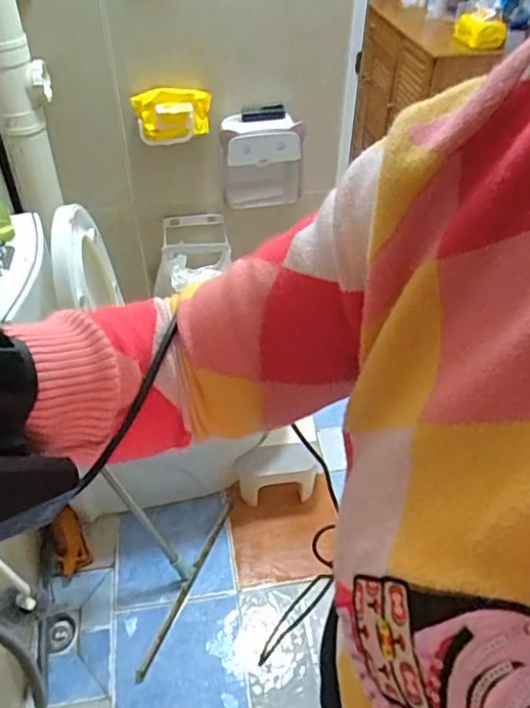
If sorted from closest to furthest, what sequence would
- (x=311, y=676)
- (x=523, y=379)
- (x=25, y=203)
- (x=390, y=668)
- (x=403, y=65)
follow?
(x=523, y=379) < (x=390, y=668) < (x=311, y=676) < (x=25, y=203) < (x=403, y=65)

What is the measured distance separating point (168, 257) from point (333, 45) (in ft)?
2.244

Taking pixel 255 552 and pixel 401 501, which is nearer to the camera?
pixel 401 501

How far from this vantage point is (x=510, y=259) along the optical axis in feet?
0.724

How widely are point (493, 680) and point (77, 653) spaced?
1299 millimetres

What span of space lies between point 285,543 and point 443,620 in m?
1.299

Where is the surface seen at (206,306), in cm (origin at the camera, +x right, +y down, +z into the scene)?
(-3.6, -2.9, 34.1)

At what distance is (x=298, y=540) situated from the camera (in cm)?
146.8

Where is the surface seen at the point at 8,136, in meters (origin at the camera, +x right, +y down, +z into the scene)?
(-0.588, -0.499, 1.261)

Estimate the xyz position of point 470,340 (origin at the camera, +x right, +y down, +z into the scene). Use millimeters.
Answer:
(81, -6, 230)

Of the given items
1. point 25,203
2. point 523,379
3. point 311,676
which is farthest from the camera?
point 25,203

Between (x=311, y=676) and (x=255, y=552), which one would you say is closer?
(x=311, y=676)

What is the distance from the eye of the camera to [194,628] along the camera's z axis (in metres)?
1.302

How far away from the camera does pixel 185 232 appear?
1557mm

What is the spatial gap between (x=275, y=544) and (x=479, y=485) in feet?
4.292

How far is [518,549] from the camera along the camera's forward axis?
20.4 cm

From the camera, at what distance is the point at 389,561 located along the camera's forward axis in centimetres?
24.4

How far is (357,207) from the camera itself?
0.274 m

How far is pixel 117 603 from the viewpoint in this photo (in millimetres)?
1339

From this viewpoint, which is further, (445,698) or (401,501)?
(401,501)

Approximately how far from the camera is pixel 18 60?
116.9cm

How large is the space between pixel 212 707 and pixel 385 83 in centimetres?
207.8

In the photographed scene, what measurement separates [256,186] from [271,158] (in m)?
0.096
